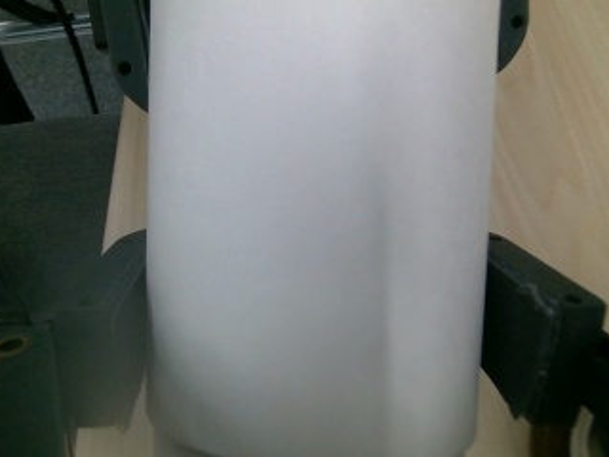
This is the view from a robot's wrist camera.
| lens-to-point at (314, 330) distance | 6.7 cm. |
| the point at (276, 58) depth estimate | 6.3 cm. |
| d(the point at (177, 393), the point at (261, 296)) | 2.5 cm. |
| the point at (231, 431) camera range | 6.9 cm. |
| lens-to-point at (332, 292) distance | 6.7 cm. |
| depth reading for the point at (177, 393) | 7.2 cm. |
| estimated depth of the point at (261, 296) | 6.7 cm. |
